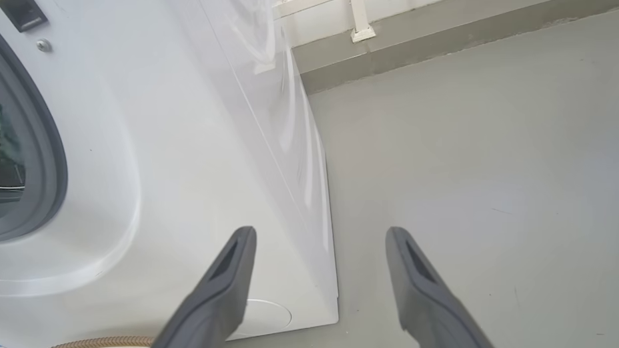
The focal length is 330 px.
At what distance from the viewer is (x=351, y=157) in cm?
69.7

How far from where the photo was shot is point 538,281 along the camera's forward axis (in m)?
0.41

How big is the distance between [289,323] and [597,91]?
70.5cm

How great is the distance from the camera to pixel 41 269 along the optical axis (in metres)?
0.36

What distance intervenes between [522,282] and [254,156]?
0.39 m

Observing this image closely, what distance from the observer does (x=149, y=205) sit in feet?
0.90

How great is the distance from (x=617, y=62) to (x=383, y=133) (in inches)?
19.49

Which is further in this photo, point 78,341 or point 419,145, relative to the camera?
point 419,145

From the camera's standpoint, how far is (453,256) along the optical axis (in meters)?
0.47

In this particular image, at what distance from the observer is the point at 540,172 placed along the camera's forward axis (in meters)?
0.53

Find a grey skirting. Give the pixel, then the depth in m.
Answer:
[483,3], 0.877 m

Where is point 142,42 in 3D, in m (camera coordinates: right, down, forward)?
(-0.097, -0.077, 0.191)

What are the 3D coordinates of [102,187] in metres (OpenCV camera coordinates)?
(-0.183, 0.012, 0.287)

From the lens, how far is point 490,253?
17.94 inches

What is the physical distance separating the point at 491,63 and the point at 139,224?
0.83 metres

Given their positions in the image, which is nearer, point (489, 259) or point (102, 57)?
point (102, 57)

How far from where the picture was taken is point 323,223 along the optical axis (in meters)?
0.48

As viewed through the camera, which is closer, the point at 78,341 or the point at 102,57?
the point at 102,57

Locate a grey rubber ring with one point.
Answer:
(47, 163)
